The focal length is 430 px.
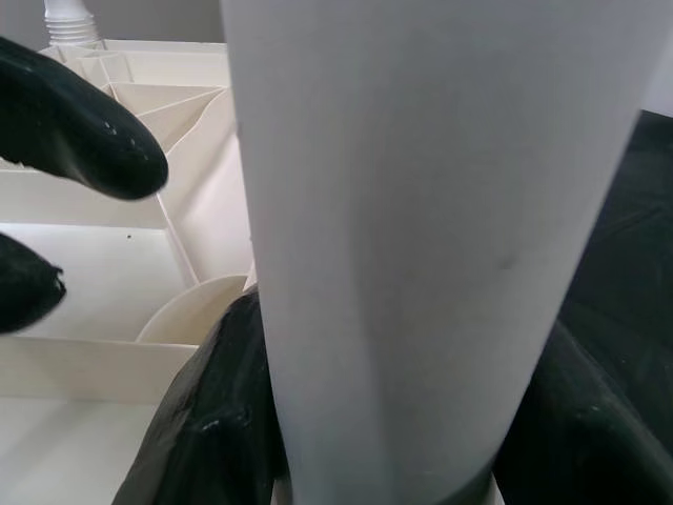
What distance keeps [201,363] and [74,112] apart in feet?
0.231

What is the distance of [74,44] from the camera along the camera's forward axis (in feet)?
1.535

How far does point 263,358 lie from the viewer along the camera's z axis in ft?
0.202

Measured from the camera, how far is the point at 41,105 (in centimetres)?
9.6

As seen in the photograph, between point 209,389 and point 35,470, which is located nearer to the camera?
point 209,389

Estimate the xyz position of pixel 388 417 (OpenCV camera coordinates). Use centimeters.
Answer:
(0.7, 2.1, 5.3)

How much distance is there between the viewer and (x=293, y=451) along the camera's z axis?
6.2 cm

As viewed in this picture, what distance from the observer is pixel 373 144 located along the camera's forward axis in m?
0.046

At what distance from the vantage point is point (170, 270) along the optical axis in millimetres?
252

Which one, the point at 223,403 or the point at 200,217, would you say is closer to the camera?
the point at 223,403

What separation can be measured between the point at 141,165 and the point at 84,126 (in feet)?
0.048

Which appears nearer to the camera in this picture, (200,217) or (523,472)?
(523,472)

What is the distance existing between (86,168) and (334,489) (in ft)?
0.295

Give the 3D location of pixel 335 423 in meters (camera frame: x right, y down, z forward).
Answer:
(0.000, 0.023, 0.056)

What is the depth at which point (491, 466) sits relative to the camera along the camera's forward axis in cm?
6.2

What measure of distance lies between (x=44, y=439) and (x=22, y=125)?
0.419ft

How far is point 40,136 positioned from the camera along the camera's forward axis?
0.336 feet

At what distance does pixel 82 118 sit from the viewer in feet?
0.314

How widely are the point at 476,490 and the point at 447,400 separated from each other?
2.1cm

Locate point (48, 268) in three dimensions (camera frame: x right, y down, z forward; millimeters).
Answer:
(-69, 5, 103)

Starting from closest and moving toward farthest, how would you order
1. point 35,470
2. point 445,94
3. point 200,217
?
point 445,94
point 35,470
point 200,217

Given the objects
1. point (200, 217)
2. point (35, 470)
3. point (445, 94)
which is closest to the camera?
point (445, 94)
